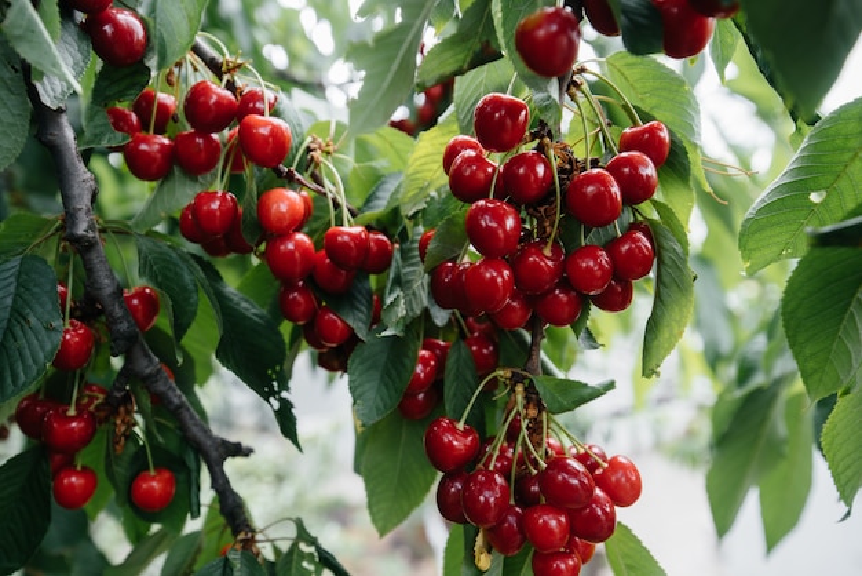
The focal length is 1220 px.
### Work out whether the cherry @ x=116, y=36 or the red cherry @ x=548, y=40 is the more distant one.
cherry

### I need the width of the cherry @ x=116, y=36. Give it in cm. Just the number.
2.1

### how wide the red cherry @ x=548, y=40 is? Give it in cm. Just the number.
2.1

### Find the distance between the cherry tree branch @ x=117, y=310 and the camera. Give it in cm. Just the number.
49.1

